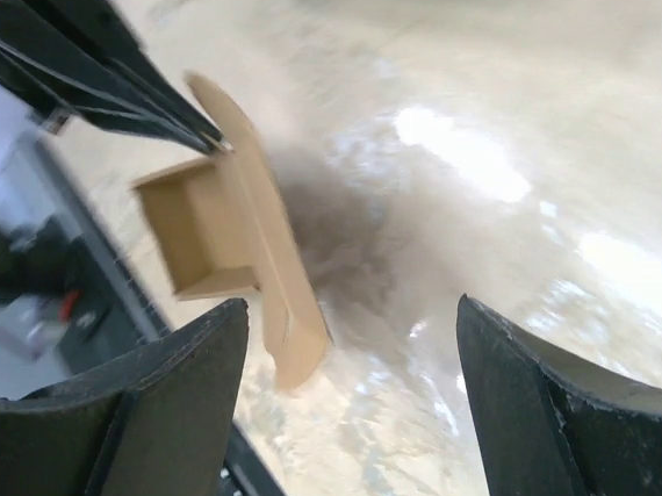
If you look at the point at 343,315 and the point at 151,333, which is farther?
the point at 151,333

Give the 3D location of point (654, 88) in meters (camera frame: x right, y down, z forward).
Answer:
(0.211, -0.104, 0.285)

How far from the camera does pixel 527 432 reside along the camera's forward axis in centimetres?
8.4

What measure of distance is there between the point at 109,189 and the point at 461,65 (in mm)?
465

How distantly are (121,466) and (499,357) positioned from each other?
76mm

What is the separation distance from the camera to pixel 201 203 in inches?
17.26

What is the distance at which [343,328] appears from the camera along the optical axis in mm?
390

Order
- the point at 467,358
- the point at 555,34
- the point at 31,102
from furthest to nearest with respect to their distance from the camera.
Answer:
the point at 555,34, the point at 31,102, the point at 467,358

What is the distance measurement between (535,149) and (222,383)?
0.943 ft

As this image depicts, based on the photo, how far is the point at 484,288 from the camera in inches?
12.97

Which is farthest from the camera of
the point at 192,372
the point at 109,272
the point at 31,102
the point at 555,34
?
the point at 109,272

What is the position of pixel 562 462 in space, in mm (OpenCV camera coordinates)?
(37, 34, 70)

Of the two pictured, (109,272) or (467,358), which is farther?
(109,272)

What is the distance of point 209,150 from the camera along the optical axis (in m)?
0.267

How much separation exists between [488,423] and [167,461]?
7.3cm

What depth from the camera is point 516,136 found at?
33.0 cm

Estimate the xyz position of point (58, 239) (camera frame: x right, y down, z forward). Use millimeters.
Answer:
(-367, -11, 630)

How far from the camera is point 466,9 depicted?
0.364 m

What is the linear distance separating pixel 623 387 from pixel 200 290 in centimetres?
37.0

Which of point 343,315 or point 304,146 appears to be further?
point 304,146

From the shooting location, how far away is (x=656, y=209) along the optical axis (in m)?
0.276

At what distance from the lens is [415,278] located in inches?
14.17

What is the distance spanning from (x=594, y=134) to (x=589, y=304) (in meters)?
0.116
